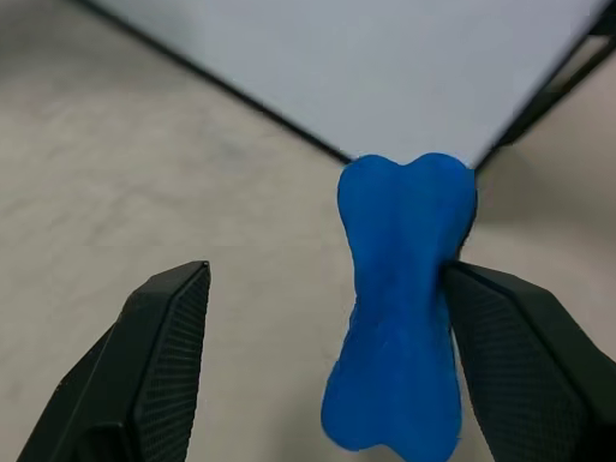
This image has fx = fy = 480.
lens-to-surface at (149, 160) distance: 22.1 cm
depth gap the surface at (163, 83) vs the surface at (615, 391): 18.5 cm
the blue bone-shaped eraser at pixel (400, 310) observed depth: 10.7 cm
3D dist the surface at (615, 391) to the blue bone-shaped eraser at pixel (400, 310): 4.7 cm
